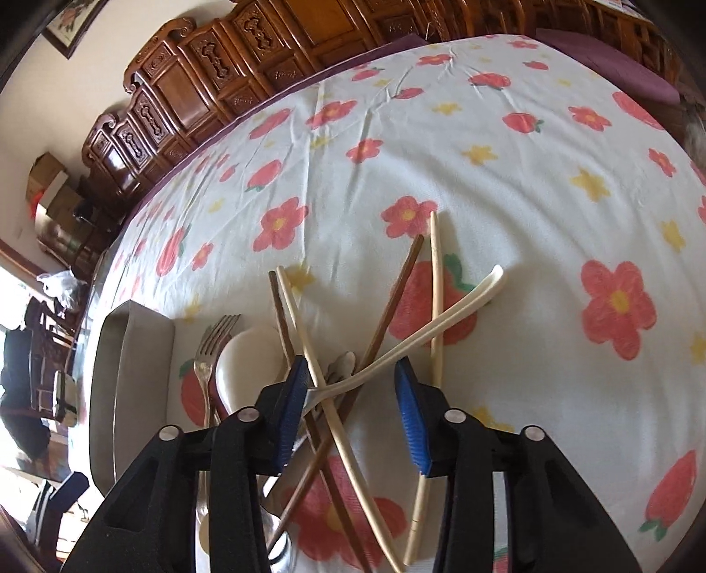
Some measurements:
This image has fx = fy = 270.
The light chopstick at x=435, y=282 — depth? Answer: 0.14m
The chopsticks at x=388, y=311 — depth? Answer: 0.14m
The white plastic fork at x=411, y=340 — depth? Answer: 0.12m
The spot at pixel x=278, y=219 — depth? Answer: 0.22m
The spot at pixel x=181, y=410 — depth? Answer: 0.18m
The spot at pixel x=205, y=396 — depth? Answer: 0.16m
